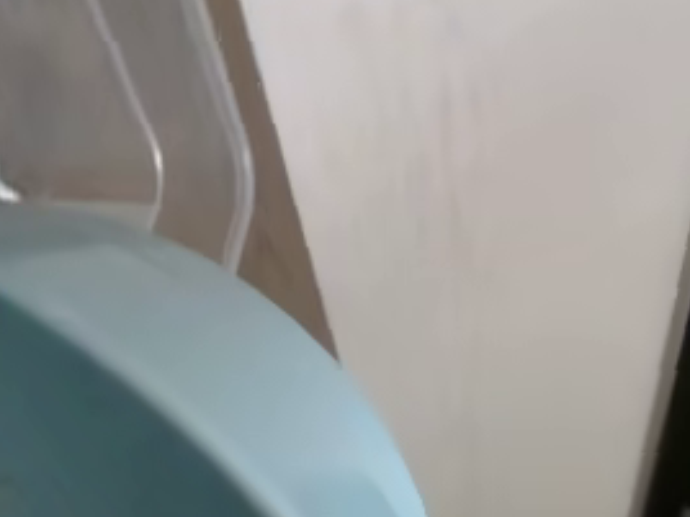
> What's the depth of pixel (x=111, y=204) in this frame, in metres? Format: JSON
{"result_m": 0.338}
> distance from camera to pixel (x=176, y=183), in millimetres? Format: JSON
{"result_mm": 319}
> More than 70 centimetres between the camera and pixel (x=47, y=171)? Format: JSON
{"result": false}
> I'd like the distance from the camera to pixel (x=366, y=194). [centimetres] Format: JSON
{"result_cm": 73.7}
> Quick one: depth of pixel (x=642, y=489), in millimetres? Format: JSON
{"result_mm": 1051}
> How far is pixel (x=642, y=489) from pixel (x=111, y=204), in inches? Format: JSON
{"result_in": 36.2}
